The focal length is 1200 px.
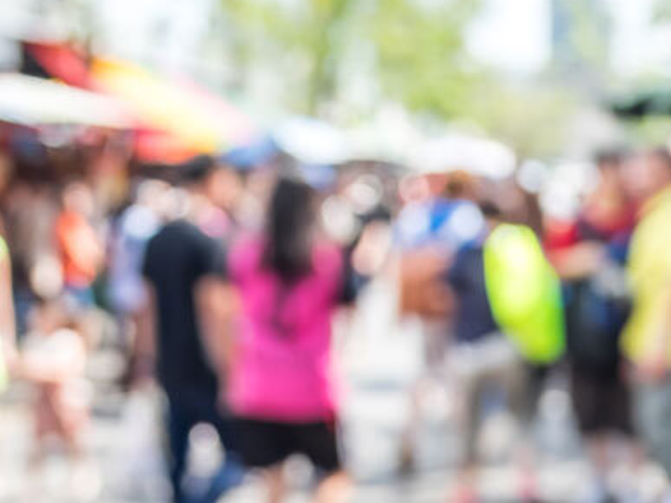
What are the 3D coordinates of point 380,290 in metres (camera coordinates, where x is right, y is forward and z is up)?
(0.82, 22.31, -0.71)

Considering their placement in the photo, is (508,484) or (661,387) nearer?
(661,387)

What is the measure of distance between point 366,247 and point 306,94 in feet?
98.8

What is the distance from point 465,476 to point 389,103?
159 feet

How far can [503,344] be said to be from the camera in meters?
6.80

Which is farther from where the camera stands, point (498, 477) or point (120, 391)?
point (120, 391)

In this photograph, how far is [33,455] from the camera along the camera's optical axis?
277 inches

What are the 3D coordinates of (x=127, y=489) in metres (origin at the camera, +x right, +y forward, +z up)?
(-1.16, 6.63, -1.32)

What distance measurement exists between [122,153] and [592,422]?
948 centimetres

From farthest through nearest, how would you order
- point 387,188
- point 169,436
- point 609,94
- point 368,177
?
point 387,188, point 368,177, point 609,94, point 169,436

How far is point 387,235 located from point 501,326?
884 centimetres

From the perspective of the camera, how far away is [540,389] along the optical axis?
22.8ft

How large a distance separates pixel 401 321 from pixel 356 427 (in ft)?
5.60

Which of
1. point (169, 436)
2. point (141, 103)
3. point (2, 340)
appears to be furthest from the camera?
point (141, 103)

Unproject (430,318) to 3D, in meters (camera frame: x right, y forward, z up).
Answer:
(0.63, 8.07, -0.44)

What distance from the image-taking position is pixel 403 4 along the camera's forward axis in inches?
1717

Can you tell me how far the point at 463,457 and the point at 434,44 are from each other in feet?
138

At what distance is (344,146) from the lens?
2682cm

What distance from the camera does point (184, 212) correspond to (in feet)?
18.2

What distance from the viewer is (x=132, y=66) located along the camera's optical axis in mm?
18108

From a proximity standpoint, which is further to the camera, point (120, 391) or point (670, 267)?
point (120, 391)

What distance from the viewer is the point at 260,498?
7193mm

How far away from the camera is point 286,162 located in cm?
573
